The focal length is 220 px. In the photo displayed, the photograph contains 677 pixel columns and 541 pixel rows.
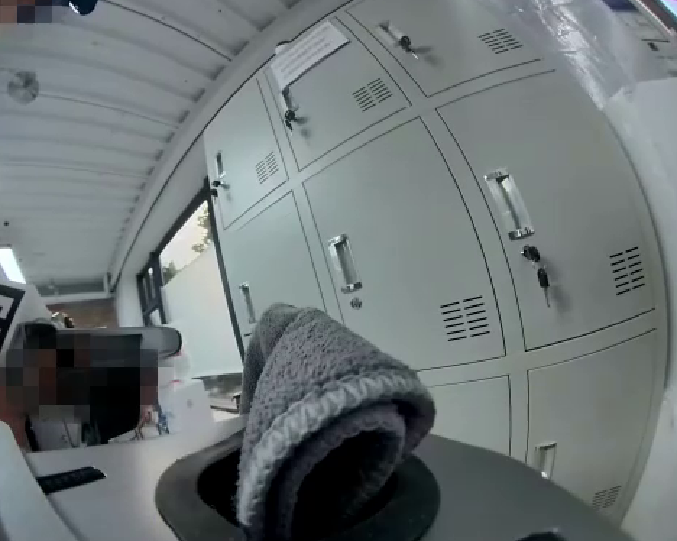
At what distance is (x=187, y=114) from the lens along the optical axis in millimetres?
1419

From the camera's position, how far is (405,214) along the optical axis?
1.203 feet

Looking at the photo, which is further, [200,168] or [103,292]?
[103,292]

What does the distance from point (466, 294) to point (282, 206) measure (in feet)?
1.329

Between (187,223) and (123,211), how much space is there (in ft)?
3.210

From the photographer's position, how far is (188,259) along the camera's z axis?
2130 millimetres

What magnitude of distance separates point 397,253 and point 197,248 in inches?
90.91

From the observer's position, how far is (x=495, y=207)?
303mm

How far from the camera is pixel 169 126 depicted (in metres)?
1.419

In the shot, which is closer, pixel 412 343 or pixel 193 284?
pixel 412 343

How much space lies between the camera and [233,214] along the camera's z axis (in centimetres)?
57.1

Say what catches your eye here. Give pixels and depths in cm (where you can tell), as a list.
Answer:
- folded grey cloth (321,399)
- locker doors (466,253): 32.2 cm

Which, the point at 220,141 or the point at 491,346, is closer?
the point at 491,346

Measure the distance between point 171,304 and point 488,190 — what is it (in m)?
3.217

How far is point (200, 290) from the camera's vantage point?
1964 mm

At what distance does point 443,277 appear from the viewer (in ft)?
1.104

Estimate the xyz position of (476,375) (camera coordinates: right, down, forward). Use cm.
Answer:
(22.5, 15.7, 30.2)

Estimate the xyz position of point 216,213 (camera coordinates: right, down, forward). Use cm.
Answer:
(-37.2, -18.9, 61.2)
